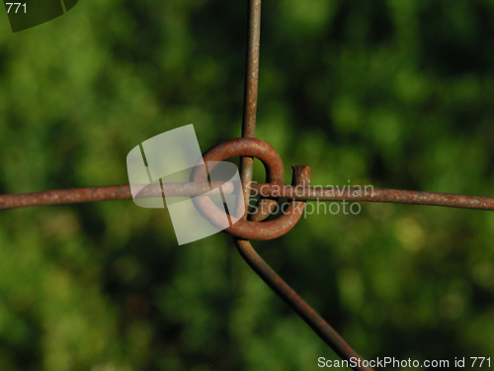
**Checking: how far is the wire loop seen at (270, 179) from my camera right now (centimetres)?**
12.7

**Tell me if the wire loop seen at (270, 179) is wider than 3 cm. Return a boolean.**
false

